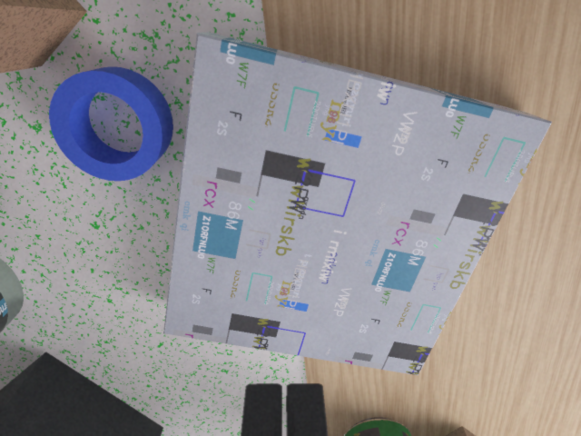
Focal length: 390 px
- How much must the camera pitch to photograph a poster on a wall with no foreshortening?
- ~64°
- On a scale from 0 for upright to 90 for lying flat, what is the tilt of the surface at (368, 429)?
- ~0°
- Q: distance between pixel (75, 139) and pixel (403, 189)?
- ~5.9 inches
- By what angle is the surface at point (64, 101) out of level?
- ~0°
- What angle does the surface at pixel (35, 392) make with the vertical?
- ~0°
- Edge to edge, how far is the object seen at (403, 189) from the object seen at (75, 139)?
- ~0.4 inches
